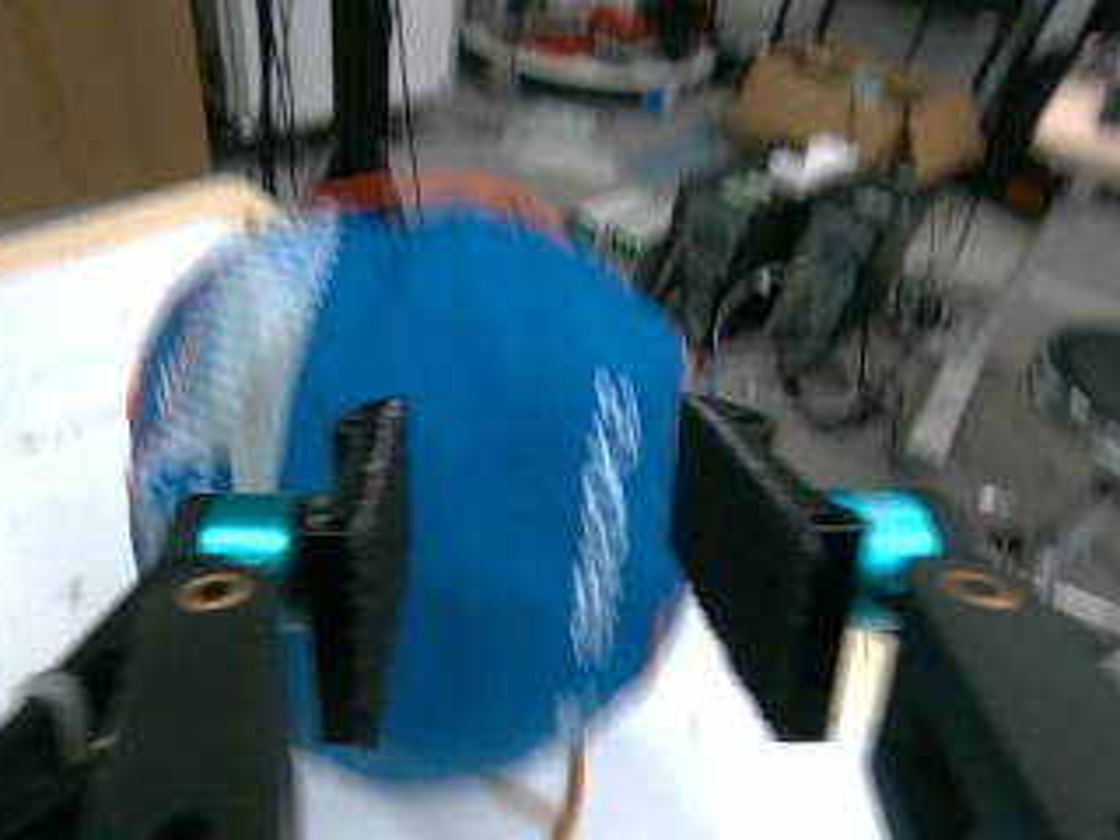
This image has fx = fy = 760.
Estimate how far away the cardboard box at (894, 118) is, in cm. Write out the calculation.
Actual span ≈ 68.1 cm
Edges: (746, 84), (981, 139)
Apparent span = √((981 − 746)² + (139 − 84)²) = 241 px
Depth = focal length × actual span / apparent span = 760 × 68.1 / 241 = 214.8 cm
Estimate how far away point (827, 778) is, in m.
0.34
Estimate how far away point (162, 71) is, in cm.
179.9
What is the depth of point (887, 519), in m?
0.08
